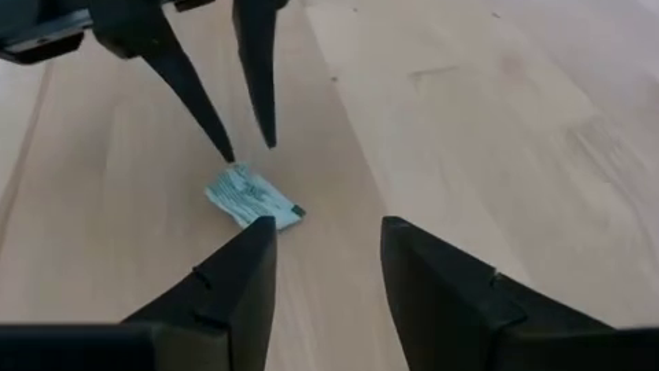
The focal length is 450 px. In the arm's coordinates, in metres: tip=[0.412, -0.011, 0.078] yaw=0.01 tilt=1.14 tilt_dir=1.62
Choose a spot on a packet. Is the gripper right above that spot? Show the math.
Packet: at (253, 197)
Going straight down, the gripper lands at: (330, 360)
Gap right in the image ≈ -0.031 m
Gap up in the image ≈ 0.072 m
Image right, in the arm's axes = (cos(yaw), sin(yaw)) = (cos(0.01), sin(0.01)) = (1.000, 0.010)
Image up, in the arm's axes = (-sin(yaw), cos(yaw)) = (-0.010, 1.000)
Move = gap right × image right + gap up × image up = -0.031 × (1.000, 0.010) + 0.072 × (-0.010, 1.000) = (-0.032, 0.072) m
Goal = tip + move = (0.412, -0.011) + (-0.032, 0.072) = (0.380, 0.061) m
Length of the move = √((-0.032)² + 0.072²) = 0.079 m
Lined up (within 0.02 m)? 0.079 ≥ 0.02, so no
